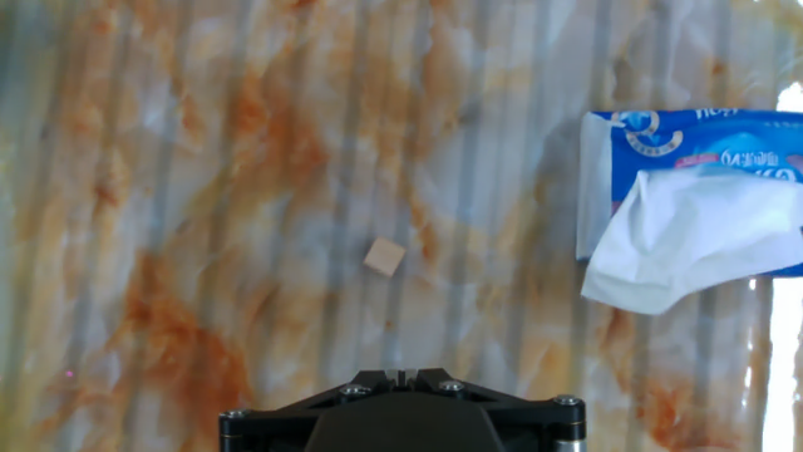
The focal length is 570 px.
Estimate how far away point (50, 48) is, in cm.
38.6
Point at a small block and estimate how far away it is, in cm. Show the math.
Location: (383, 259)
Edge pixels: (371, 250), (398, 263)
Apparent size = √((398 - 371)² + (263 - 250)²) = 30 px
Actual size ≈ 1.9 cm
Distance from the camera = focal length × actual size / apparent size = 570 × 1.9 / 30 = 36.1 cm
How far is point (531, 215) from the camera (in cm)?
37.2
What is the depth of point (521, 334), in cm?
36.6
